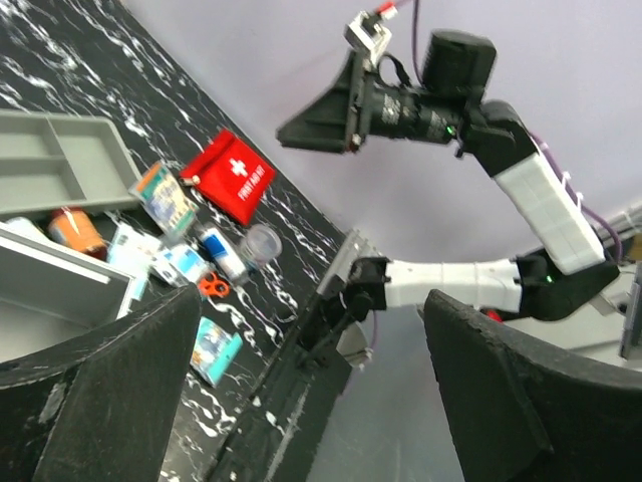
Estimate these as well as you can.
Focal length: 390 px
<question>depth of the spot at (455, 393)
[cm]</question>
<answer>About 11.1 centimetres from the camera.</answer>
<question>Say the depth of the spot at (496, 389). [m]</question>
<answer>The camera is 0.086 metres from the spot at (496, 389).</answer>
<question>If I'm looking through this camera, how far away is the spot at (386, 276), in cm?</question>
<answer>It's roughly 60.2 centimetres from the lens.</answer>
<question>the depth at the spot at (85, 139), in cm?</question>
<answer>Looks like 56.5 centimetres.</answer>
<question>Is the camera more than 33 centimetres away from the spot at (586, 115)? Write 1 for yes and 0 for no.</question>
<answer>1</answer>
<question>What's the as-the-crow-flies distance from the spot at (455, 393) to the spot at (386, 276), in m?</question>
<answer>Just about 0.496 metres.</answer>
